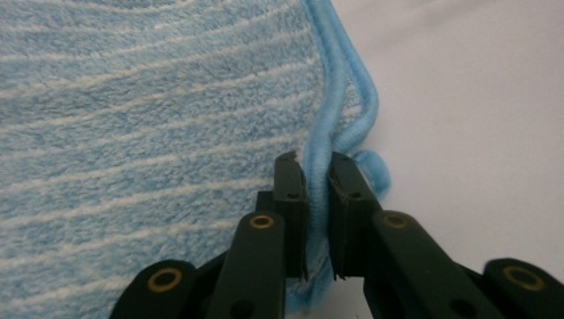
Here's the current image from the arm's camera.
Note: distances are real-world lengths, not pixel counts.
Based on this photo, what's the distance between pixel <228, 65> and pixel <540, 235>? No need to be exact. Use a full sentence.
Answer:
Going straight from pixel <228, 65> to pixel <540, 235> covers 15 centimetres.
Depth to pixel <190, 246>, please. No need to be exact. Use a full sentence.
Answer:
From the viewpoint of this photo, pixel <190, 246> is 10 centimetres away.
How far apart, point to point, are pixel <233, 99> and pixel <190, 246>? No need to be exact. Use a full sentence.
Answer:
As the crow flies, pixel <233, 99> to pixel <190, 246> is 6 centimetres.
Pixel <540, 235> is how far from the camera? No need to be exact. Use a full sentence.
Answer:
The depth of pixel <540, 235> is 12 centimetres.
